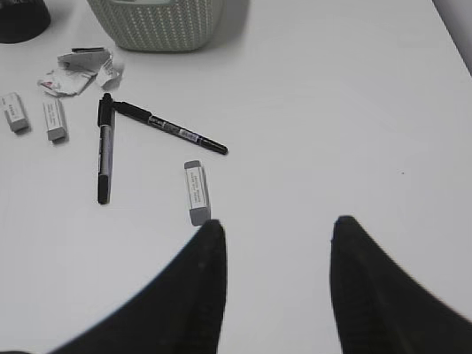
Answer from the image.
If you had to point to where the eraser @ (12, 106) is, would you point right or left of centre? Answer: left
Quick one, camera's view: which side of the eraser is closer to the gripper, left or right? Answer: right
